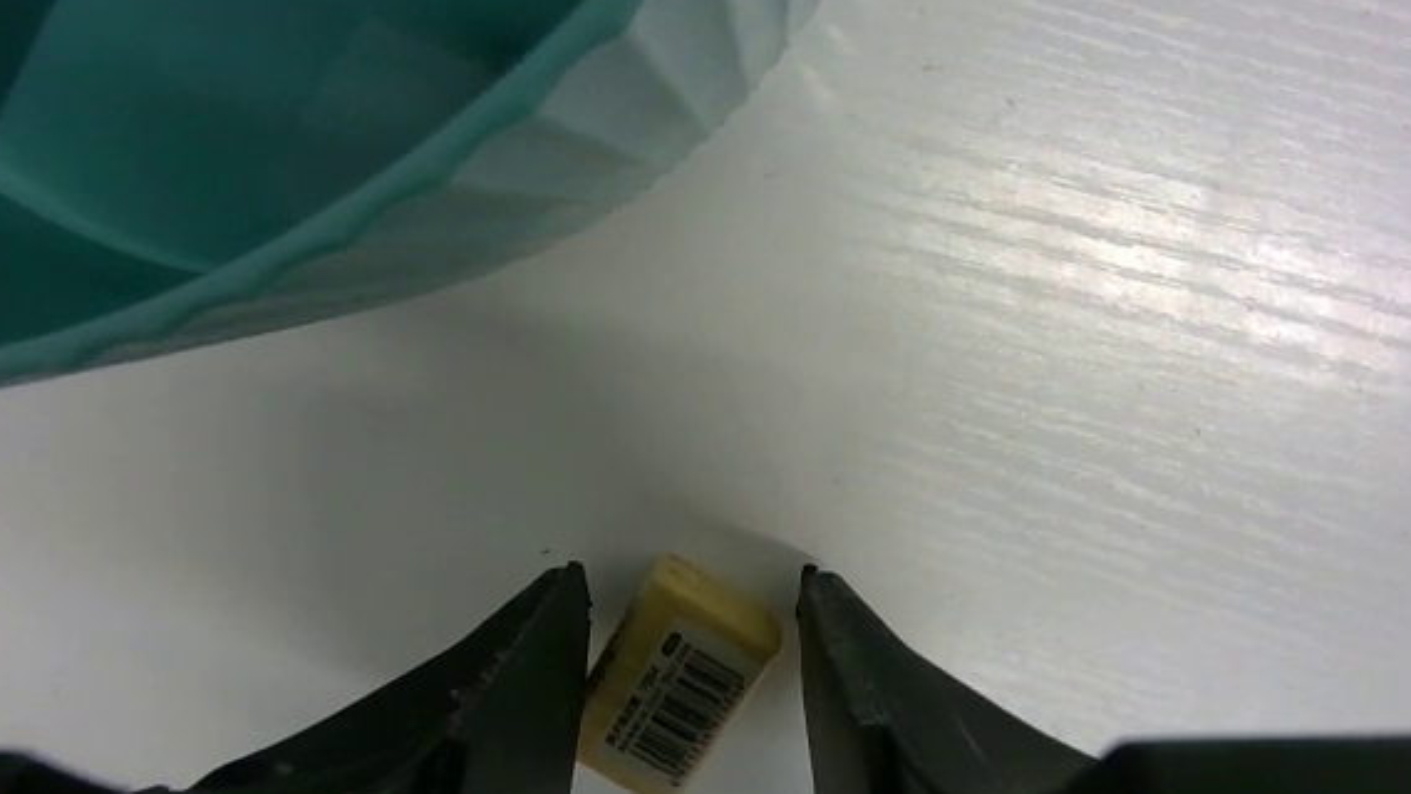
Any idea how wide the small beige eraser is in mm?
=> 21
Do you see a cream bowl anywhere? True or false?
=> False
